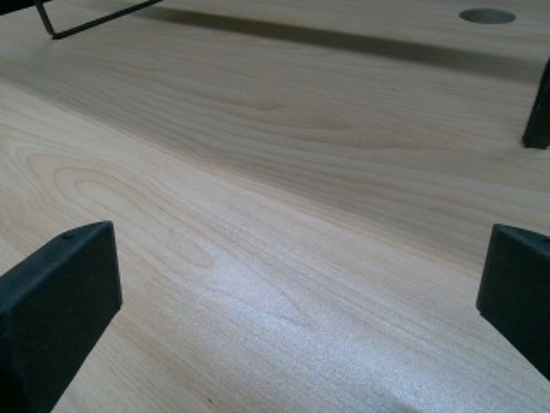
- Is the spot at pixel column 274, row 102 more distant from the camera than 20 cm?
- Yep.
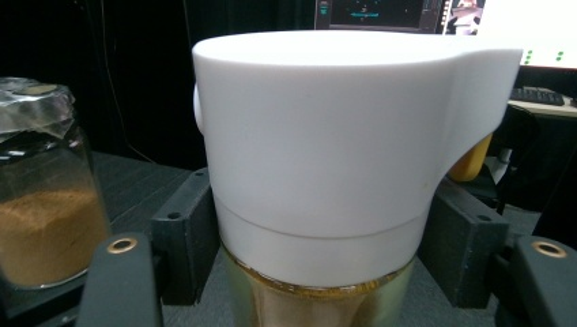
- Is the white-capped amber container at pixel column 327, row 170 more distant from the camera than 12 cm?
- Nope.
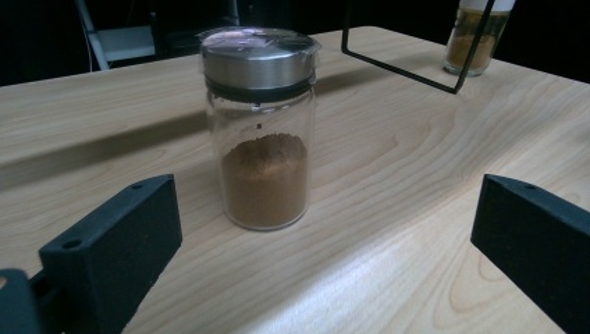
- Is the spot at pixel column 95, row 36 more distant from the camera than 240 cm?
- Nope.
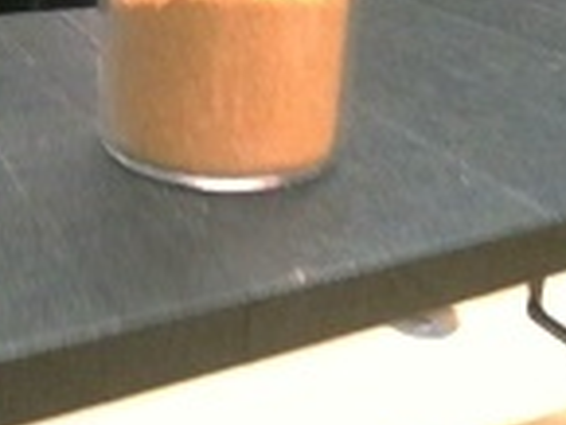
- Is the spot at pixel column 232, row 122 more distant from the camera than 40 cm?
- Nope.
